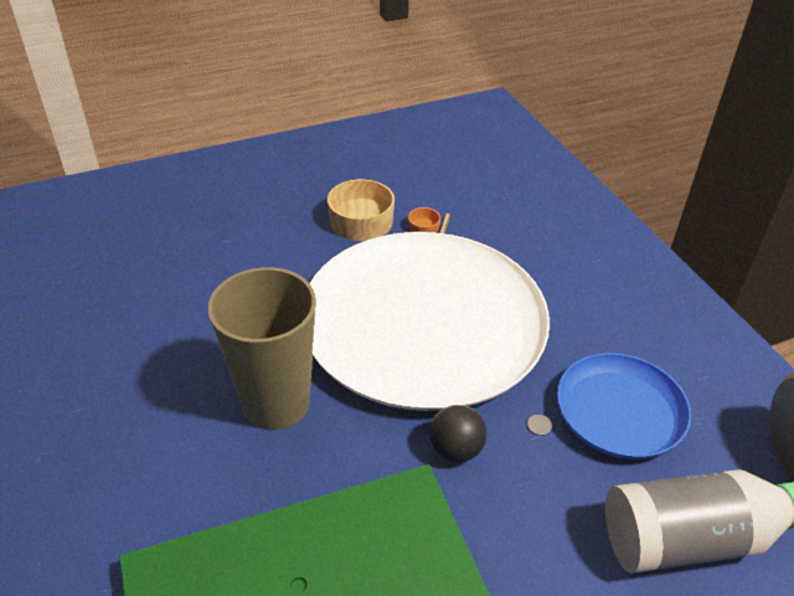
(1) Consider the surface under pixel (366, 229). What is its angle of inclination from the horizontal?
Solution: 88°
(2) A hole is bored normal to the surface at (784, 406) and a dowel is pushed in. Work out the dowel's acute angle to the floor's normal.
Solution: 90°
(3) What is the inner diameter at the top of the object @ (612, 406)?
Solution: 100 mm
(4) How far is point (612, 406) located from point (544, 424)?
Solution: 59 mm
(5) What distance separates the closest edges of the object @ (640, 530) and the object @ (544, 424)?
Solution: 79 mm
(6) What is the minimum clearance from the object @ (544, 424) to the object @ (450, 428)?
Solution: 43 mm
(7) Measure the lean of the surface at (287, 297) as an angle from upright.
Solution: 6°
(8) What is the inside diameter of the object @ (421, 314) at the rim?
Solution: 212 mm
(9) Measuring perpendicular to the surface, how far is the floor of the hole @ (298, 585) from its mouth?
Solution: 3 mm
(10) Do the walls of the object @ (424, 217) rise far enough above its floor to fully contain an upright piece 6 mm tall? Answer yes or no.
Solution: yes
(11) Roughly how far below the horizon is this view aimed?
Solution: 44°
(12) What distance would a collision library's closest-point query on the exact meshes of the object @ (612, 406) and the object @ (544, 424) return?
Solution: 11 mm
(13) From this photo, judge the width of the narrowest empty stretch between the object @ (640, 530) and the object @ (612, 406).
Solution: 33 mm
